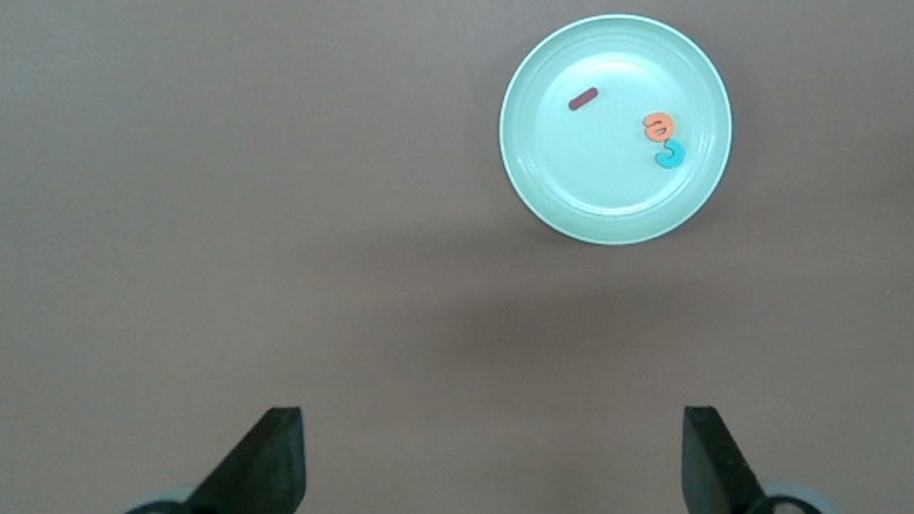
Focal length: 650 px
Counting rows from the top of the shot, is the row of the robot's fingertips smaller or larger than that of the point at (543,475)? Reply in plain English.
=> The row number is smaller for the robot's fingertips.
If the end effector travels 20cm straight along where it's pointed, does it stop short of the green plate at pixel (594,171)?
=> yes
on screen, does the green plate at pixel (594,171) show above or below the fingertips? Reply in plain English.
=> In the photo, the green plate at pixel (594,171) is above the fingertips.
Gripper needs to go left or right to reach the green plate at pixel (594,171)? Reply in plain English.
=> To bring the tool in line with the green plate at pixel (594,171), nudge it right.
